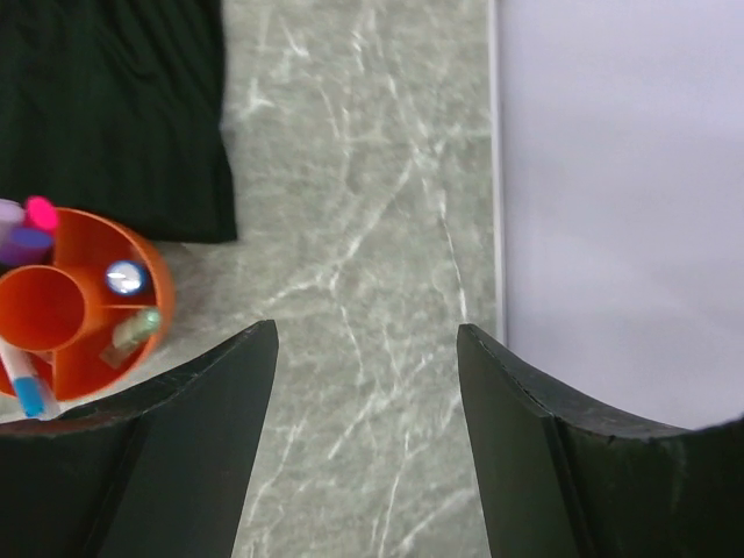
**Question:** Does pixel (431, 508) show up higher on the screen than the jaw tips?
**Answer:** No.

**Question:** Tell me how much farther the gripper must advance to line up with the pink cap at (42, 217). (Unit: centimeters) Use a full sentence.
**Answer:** For the fingertips to be even with the pink cap at (42, 217), the arm must advance 15.3 cm.

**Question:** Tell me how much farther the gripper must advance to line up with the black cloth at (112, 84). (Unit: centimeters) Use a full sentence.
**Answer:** For the fingertips to be even with the black cloth at (112, 84), the arm must advance 30.9 cm.

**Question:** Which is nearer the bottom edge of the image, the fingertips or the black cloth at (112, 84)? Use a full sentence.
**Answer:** The fingertips are closer to the bottom edge than the black cloth at (112, 84).

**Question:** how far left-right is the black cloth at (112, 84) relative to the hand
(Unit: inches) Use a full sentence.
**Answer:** Measured sideways from the fingers, the position of the black cloth at (112, 84) is 9.4 in to the left.

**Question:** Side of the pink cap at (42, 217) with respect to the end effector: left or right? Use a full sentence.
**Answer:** To bring the tool in line with the pink cap at (42, 217), nudge it left.

